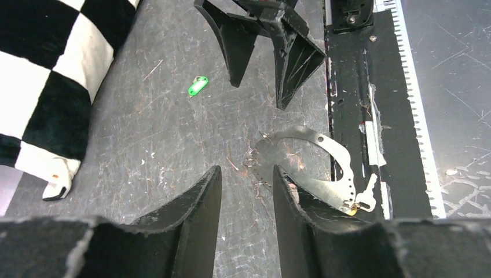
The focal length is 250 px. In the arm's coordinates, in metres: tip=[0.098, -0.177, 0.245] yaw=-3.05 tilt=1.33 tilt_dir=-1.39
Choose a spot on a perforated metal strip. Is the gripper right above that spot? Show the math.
Perforated metal strip: pixel (432, 176)
Going straight down, the gripper lands at: (304, 218)
Error right in the image ~ 0.169 m
Error up in the image ~ 0.044 m
Image right, in the arm's axes = (cos(yaw), sin(yaw)) = (cos(-3.05), sin(-3.05)) = (-0.996, -0.091)
Image up, in the arm's axes = (-sin(yaw), cos(yaw)) = (0.091, -0.996)
Move = error right * image right + error up * image up = 0.169 * (-0.996, -0.091) + 0.044 * (0.091, -0.996) = (-0.164, -0.059) m
Goal = tip + move = (0.098, -0.177) + (-0.164, -0.059) = (-0.066, -0.236) m
Distance to move = sqrt((-0.164)**2 + (-0.059)**2) = 0.174 m
Lined up (within 0.02 m)? 0.174 >= 0.02, so no
